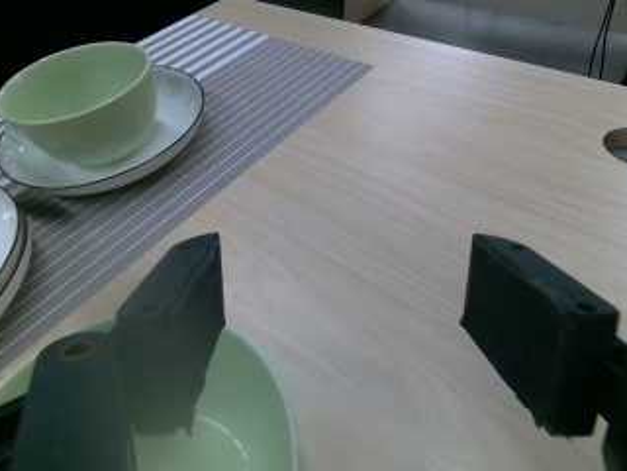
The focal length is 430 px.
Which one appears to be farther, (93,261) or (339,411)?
(93,261)

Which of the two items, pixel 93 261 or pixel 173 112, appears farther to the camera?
pixel 173 112

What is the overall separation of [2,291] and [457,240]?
0.943ft

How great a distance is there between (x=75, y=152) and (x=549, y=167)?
0.365 meters

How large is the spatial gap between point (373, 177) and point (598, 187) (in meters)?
0.161

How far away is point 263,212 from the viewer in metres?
0.321

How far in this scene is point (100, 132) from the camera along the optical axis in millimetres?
319

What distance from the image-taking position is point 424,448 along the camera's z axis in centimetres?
20.7

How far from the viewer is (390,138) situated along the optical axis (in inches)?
14.42

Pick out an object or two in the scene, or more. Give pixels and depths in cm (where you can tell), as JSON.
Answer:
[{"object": "small white plate", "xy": [116, 165]}, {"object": "green bowl", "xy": [255, 432], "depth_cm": 17.0}]

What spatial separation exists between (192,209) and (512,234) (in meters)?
0.232

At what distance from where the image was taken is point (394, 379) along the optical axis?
0.230 metres

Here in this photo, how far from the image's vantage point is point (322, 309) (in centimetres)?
26.2

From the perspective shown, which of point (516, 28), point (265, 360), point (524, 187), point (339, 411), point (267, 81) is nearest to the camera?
point (265, 360)

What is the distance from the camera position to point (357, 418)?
0.219 m

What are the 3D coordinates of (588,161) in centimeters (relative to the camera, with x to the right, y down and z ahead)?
(21.0, -5.6, 32.6)

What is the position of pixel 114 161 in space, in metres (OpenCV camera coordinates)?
(-0.168, -0.062, 0.355)

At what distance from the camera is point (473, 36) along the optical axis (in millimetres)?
1750
